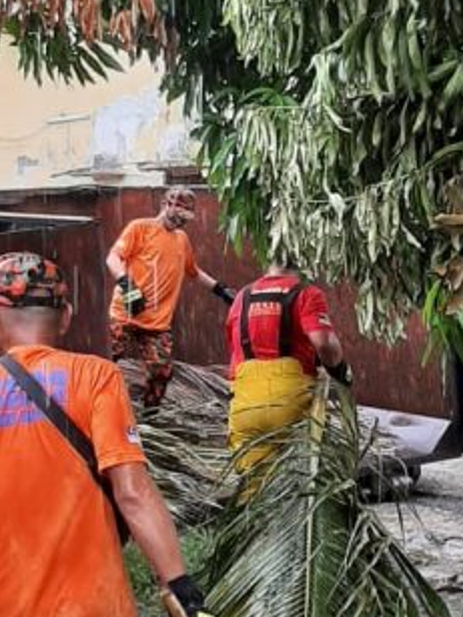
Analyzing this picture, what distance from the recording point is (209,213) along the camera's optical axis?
11.6m

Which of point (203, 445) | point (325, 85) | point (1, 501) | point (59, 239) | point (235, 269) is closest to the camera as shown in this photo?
point (1, 501)

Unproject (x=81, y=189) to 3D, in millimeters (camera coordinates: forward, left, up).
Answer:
(12697, 1255, 993)

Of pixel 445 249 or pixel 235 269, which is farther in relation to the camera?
pixel 235 269

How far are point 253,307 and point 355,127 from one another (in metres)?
2.55

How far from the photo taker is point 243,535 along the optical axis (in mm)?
5273

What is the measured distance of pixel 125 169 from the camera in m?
17.4

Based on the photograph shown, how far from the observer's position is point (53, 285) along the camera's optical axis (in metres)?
4.02

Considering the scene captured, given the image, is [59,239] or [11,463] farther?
[59,239]

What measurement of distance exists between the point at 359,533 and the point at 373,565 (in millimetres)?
144

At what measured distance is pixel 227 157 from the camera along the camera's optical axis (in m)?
5.66

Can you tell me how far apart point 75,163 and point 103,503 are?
48.9 ft

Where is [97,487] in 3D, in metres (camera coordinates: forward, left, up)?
(3.79, 0.34, -0.45)

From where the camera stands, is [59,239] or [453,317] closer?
[453,317]

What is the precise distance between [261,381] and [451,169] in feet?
9.60

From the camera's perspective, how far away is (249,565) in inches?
200

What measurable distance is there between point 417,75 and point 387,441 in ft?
18.1

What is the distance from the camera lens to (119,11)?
626cm

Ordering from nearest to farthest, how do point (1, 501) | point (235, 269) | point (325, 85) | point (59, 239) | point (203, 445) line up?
point (1, 501)
point (325, 85)
point (203, 445)
point (59, 239)
point (235, 269)

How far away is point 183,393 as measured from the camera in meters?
9.48

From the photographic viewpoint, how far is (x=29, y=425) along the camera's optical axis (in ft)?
12.3

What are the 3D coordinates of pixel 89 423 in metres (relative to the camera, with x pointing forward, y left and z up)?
(3.79, 0.36, -0.29)

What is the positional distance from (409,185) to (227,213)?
172 centimetres
